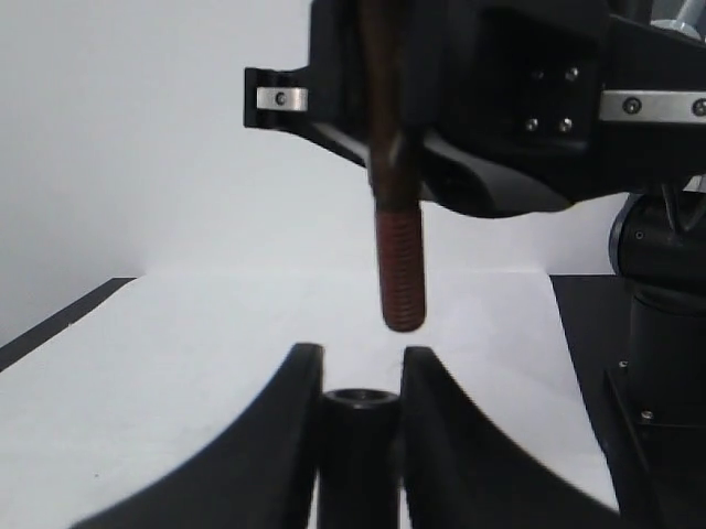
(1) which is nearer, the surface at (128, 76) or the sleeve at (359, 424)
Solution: the sleeve at (359, 424)
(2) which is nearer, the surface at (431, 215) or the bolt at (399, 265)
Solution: the bolt at (399, 265)
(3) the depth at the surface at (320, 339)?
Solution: 58 centimeters
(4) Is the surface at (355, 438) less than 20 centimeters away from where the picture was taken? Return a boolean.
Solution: true
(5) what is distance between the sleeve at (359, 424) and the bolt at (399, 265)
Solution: 3 centimeters
